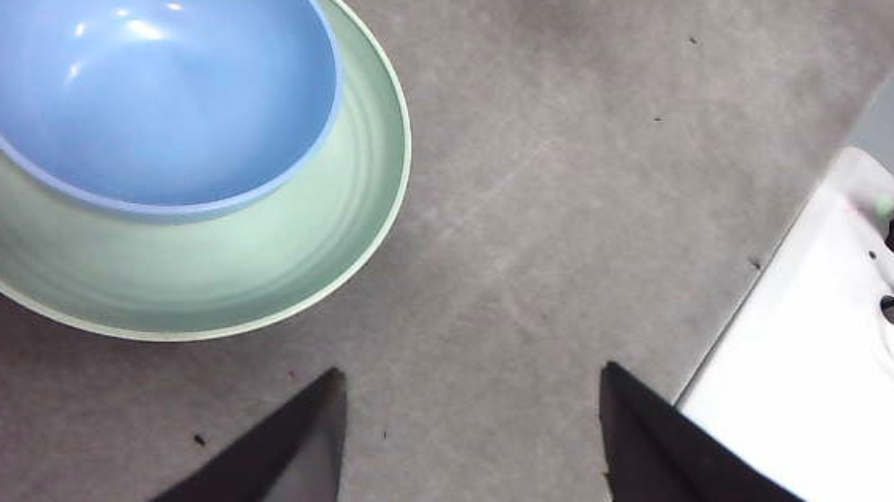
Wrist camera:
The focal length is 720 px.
Q1. Swinging the camera left or right: which one points it more at the blue bowl at column 148, row 62?
A1. Left.

Q2. Which half of the photo, left or right, would you crop off to keep the blue bowl at column 148, row 62?
A2. Right.

